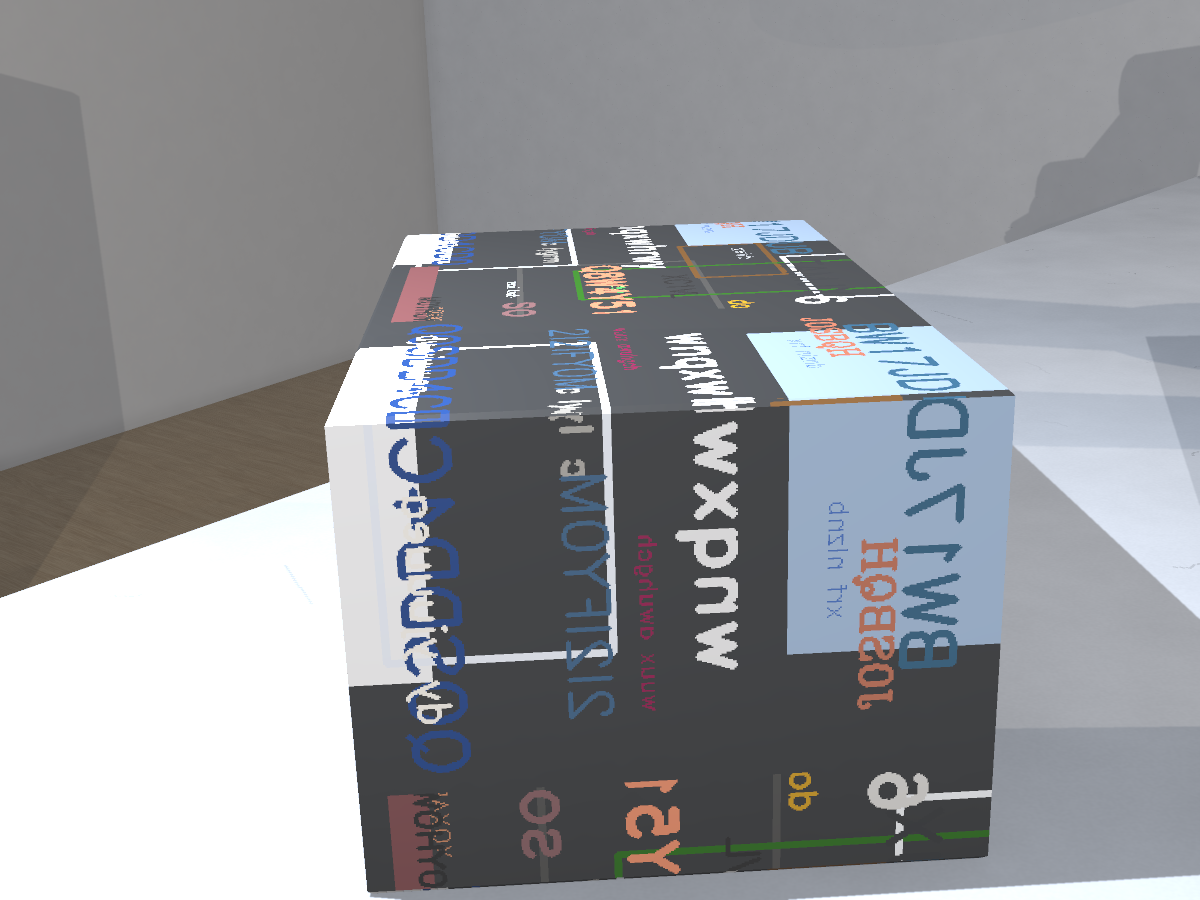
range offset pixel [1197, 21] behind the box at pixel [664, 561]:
114 inches.
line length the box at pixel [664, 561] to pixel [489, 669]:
1 inch.
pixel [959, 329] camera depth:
22 inches.
